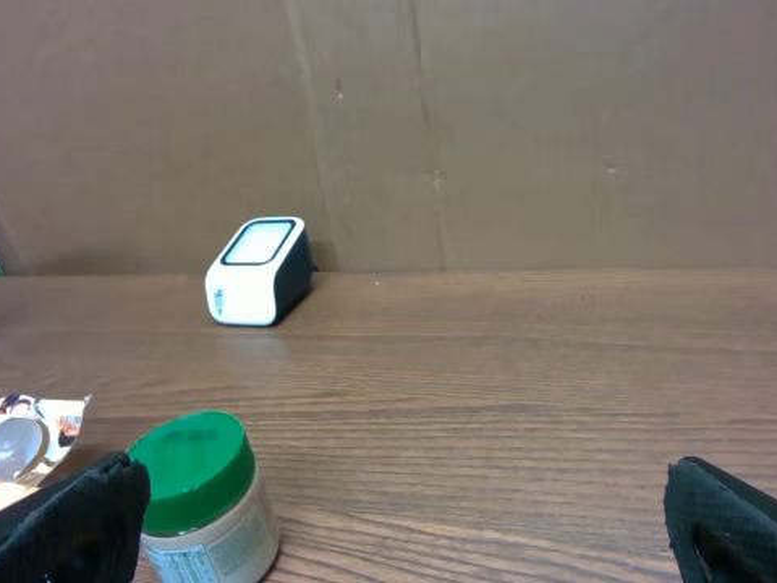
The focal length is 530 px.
Input: Relative to my fingertips, how far to the side is the jar at column 211, row 536, in cm? Digits only. Count right as positive.
Output: -10.3
Input: Please report the up or down distance, in the wrist camera image, between the gripper's pointing line and the jar at column 211, row 536. In cm, please. Digits only. Use signs: + is down.
Output: 14.9
Input: how far ahead of the gripper tips is the jar at column 211, row 536 along its axis
In cm, please. Digits only.
Output: 11.3
